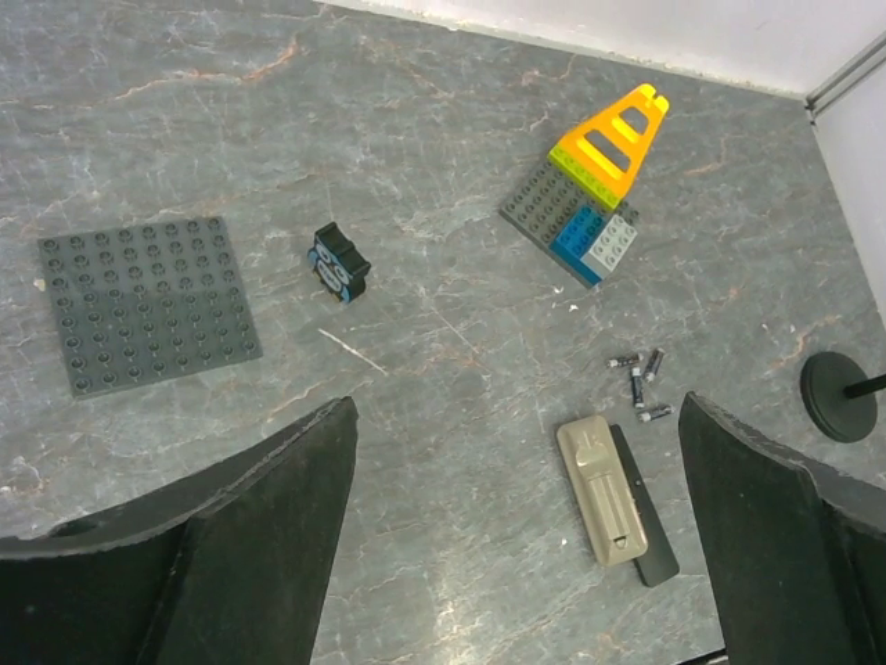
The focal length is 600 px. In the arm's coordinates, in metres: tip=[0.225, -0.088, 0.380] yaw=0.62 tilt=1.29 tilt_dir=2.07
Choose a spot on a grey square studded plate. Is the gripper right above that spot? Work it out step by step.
Grey square studded plate: at (152, 305)
Going straight down, the gripper lands at: (338, 524)
Offset right in the image ~ -0.159 m
Offset up in the image ~ 0.158 m
Image right, in the arm's axes = (cos(yaw), sin(yaw)) = (cos(0.62), sin(0.62)) = (0.814, 0.581)
Image up, in the arm's axes = (-sin(yaw), cos(yaw)) = (-0.581, 0.814)
Move = offset right * image right + offset up * image up = -0.159 * (0.814, 0.581) + 0.158 * (-0.581, 0.814) = (-0.221, 0.036) m
Target = tip + move = (0.225, -0.088) + (-0.221, 0.036) = (0.004, -0.052) m
Length of the move = sqrt((-0.221)**2 + 0.036**2) = 0.224 m
Lined up (within 0.02 m)? 0.224 >= 0.02, so no
